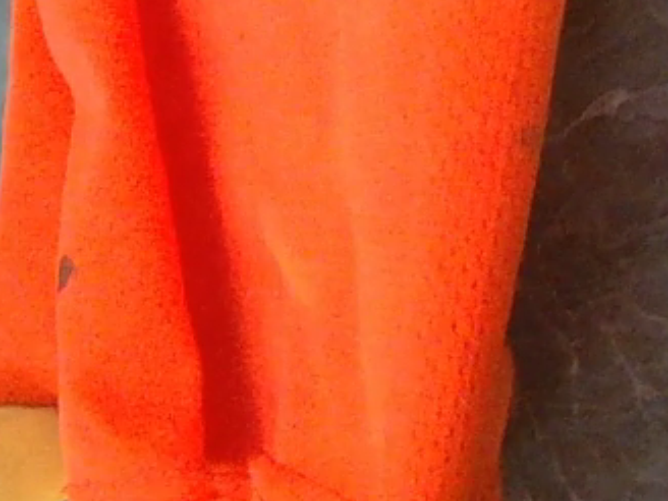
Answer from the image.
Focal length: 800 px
**At what distance from the camera does the spot at (394, 15) appear, in cm? Round it.**
9

**Estimate the camera's range to the spot at (573, 17). I need it in cm. Round it.**
11

**What depth would a depth sensor at the camera report for the spot at (599, 29), in cm? Round it.**
10

**Give the depth of the spot at (526, 306) relative to the camera. I need it in cm. Round it.**
12

**How far back from the lens is the spot at (666, 74), in cm? Round it.**
10

**What distance separates the spot at (269, 257) from the camera, in cm? Round it.**
14

